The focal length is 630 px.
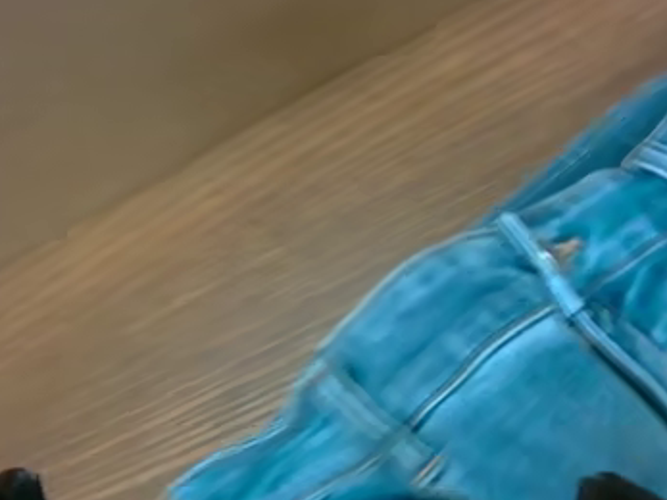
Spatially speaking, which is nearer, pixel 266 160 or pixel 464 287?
pixel 464 287

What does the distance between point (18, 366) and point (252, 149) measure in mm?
188

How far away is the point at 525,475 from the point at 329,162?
206 millimetres

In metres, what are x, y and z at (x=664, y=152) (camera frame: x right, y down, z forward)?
(0.118, -0.034, 0.228)

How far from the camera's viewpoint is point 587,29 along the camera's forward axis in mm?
337

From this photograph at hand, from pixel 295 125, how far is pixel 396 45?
0.246ft

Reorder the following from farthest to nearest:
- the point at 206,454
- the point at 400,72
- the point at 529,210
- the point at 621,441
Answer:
1. the point at 400,72
2. the point at 206,454
3. the point at 529,210
4. the point at 621,441

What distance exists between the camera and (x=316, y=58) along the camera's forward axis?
13.91 inches

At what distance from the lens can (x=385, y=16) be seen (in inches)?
13.70

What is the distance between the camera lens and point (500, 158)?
12.67 inches

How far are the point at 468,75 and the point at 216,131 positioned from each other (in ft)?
0.478

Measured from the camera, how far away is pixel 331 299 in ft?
1.041

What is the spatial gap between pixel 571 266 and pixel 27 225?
30.6 centimetres

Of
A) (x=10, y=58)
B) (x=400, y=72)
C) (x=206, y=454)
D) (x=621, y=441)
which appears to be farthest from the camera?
(x=400, y=72)

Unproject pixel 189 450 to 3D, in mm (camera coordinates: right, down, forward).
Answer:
(-72, 101, 307)

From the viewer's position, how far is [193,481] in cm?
24.2

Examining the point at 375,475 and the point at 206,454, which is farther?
the point at 206,454

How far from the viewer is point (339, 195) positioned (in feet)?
1.114

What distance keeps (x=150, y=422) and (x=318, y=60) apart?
0.217 m

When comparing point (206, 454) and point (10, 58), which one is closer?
point (10, 58)

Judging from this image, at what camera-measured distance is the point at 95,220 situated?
14.97 inches

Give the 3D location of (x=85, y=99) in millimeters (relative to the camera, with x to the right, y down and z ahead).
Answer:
(-124, -75, 309)

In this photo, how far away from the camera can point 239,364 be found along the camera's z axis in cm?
31.7
